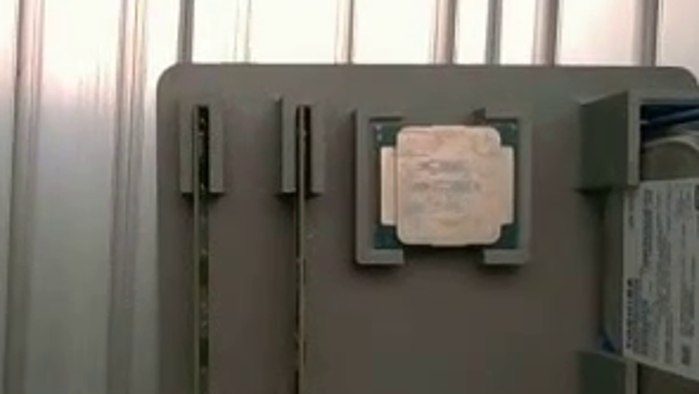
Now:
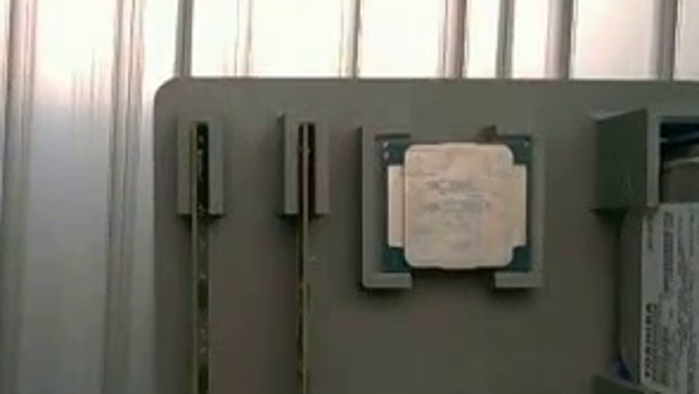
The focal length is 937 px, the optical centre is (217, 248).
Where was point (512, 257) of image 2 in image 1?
[500, 234]
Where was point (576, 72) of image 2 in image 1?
[562, 58]
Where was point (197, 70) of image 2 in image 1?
[199, 56]
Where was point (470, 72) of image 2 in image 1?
[460, 58]
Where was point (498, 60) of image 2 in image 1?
[488, 47]
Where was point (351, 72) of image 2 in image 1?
[347, 58]
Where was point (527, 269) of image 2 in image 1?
[514, 246]
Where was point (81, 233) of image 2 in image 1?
[87, 213]
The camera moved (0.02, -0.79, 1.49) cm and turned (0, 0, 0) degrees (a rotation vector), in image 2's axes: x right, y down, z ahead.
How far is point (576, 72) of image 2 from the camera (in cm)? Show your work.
In image 1: (562, 58)
Lens distortion: small
With the camera's turn undone = (562, 58) rotated by (0, 0, 0) degrees = (562, 58)
Parallax in x = 562 - 576 = -14 px
Pixels from centre = 562 - 217 = 345 px
Depth = (focal length * move right - pixels from centre * move ahead) / parallax = (937 * 0.02 - 345 * 1.49) / (-14) = (18.74 - 514.05) / (-14) = -495.31 / (-14) = 35.4 cm
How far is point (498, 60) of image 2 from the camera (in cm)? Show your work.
In image 1: (488, 47)
Lens distortion: small
With the camera's turn undone = (488, 47) rotated by (0, 0, 0) degrees = (488, 47)
Parallax in y = 47 - 60 = -13 px
Pixels from centre = 47 - 248 = -201 px
Depth = (focal length * move down - pixels from centre * move ahead) / parallax = (937 * (-0.79) - (-201) * 1.49) / (-13) = (-740.23 - (-299.49)) / (-13) = -440.74 / (-13) = 33.9 cm
